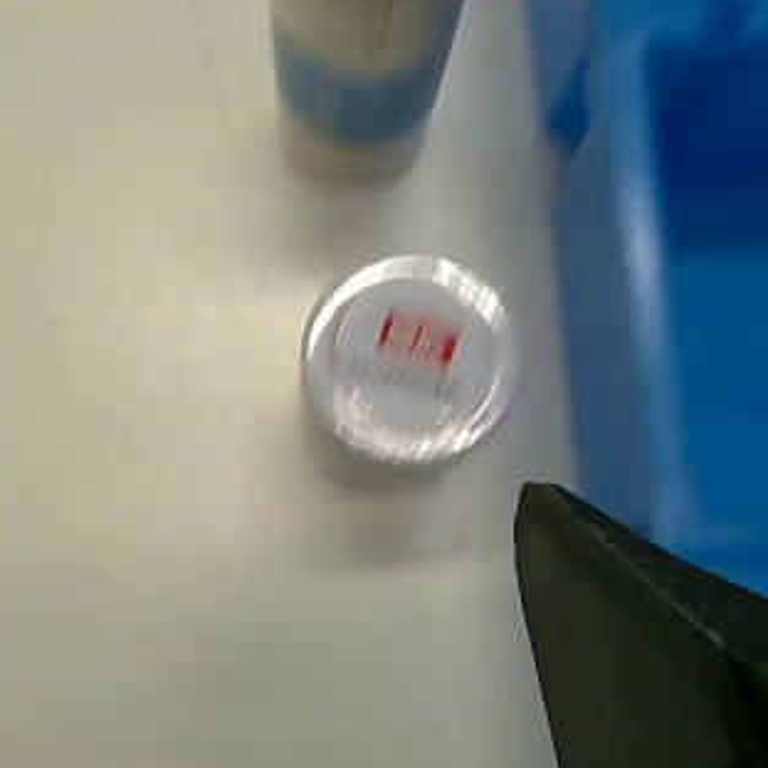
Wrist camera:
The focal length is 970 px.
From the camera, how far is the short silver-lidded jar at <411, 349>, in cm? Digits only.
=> 26.7
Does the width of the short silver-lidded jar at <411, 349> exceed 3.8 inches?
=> No
